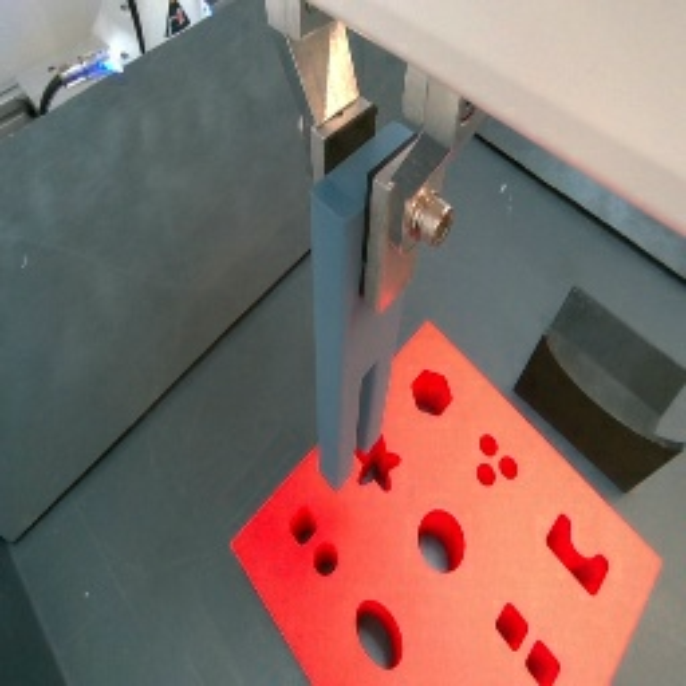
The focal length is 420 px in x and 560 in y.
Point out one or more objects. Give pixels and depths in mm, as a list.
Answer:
- bar [349, 322]: 149 mm

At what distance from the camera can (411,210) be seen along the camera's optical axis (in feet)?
0.363

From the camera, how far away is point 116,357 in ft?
1.252

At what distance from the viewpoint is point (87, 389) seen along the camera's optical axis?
37.0 centimetres

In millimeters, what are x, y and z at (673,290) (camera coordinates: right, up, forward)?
(387, 47, 474)

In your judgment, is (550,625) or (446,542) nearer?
(550,625)

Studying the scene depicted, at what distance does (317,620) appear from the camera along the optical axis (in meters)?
0.290

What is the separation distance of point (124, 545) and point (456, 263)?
1.320 feet

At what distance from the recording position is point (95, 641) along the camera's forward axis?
32.8 centimetres

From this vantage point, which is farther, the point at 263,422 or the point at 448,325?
the point at 448,325

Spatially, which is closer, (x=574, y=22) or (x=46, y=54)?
(x=574, y=22)

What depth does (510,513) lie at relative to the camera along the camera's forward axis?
321 mm

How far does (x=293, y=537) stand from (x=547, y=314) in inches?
12.88

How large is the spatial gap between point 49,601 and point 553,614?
390 mm

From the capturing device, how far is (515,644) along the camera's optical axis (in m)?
0.294

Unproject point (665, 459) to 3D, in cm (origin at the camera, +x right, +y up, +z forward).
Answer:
(26.2, -6.8, 33.0)

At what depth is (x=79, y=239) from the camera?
0.356m

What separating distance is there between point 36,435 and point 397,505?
30.4 cm
